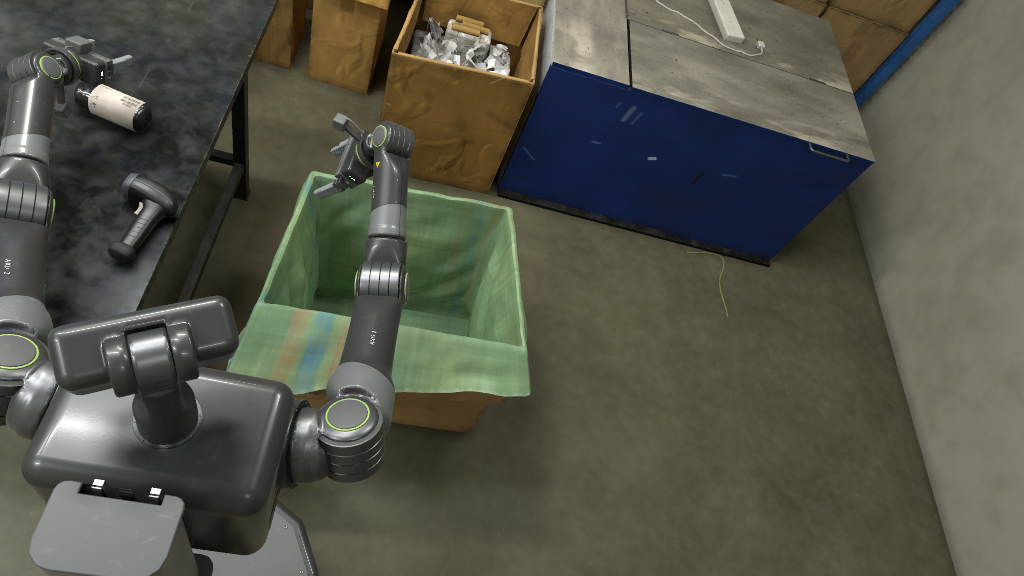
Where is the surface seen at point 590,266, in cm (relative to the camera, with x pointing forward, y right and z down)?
(277.8, 31.7, -8.7)

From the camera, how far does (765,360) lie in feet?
9.154

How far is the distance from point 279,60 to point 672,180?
1.673 m

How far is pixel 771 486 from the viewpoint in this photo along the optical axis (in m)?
2.476

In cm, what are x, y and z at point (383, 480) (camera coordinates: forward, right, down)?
(207.3, -38.8, 58.1)

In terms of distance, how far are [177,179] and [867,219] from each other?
3127 millimetres

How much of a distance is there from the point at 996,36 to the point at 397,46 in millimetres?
2510

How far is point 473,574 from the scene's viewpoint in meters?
2.006

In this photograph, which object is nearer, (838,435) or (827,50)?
(838,435)

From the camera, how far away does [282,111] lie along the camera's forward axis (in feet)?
8.948

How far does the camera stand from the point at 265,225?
242.4cm

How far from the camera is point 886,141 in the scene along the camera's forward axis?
339.0 cm

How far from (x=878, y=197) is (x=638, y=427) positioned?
1874mm

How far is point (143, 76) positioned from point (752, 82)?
2052 millimetres

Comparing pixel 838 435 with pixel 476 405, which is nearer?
pixel 476 405

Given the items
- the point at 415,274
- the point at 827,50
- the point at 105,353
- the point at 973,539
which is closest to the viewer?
the point at 105,353

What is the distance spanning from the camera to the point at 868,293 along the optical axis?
3.204 meters

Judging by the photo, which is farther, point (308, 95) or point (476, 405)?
point (308, 95)

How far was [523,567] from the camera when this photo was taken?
2059 millimetres

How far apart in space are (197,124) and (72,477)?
1.013 m

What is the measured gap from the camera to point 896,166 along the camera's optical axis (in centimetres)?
328.4

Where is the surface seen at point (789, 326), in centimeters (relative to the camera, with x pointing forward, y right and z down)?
(293.4, 118.5, 16.4)

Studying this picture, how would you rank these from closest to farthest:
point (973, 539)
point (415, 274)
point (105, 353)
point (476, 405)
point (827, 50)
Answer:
point (105, 353) → point (476, 405) → point (415, 274) → point (973, 539) → point (827, 50)
